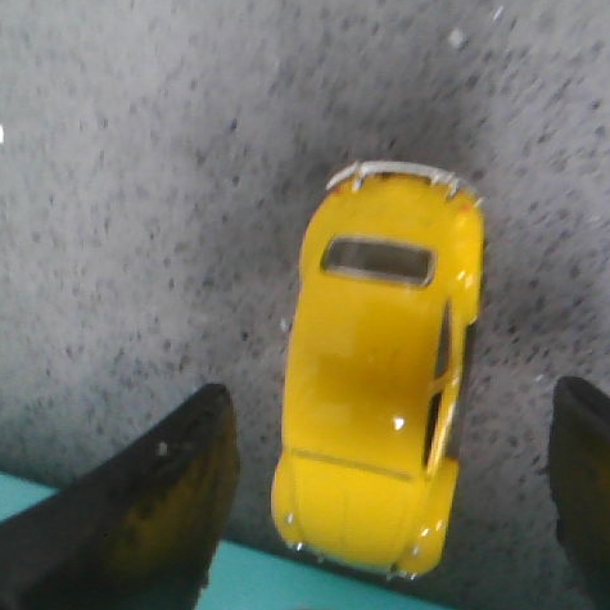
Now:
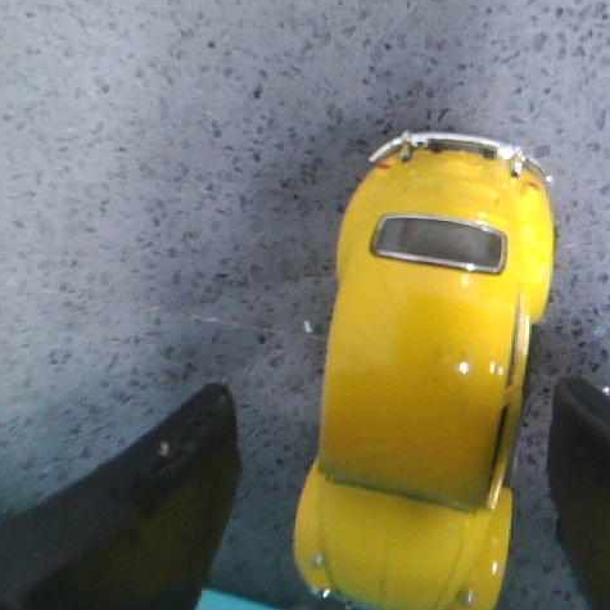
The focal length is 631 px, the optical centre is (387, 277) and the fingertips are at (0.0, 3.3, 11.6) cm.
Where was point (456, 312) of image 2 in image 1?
[391, 318]
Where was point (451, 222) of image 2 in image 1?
[388, 243]
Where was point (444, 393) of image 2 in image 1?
[384, 385]
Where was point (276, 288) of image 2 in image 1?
[255, 293]
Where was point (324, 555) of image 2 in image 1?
[294, 515]
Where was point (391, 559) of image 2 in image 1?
[348, 519]
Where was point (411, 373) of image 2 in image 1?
[355, 369]
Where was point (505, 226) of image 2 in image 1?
[434, 245]
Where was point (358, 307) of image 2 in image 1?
[312, 316]
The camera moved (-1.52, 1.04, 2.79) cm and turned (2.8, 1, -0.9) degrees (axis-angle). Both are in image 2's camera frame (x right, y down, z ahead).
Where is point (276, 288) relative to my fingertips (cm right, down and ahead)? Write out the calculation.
Same point in image 1: (255, 293)
Lens distortion: small
Without the rotation = (255, 293) rotated by (-2.8, -1, 0.9) degrees = (243, 322)
Shift in y = 322 − 288 = 34 px
Pixels from centre = 322 − 277 = 45 px
Depth = (focal length × move down − pixels from centre × move ahead) / shift = (631 × 1.04 − 45 × 2.79) / 34 = (656.24 − 125.55) / 34 = 530.69 / 34 = 15.6 cm
Right of the camera = (x − centre x) × depth / focal length = (276 − 387) × 15.6 / 631 = -2.7 cm
Down from the camera = (y − centre y) × depth / focal length = (288 − 277) × 15.6 / 631 = 0.3 cm
Offset = (right, down, depth) − fingertips = (-2.7, 0.3, 15.6) − (0.0, 3.3, 11.6) = (-2.7, -3.0, 4.0) cm
Would the fingertips close on that exact spot? no
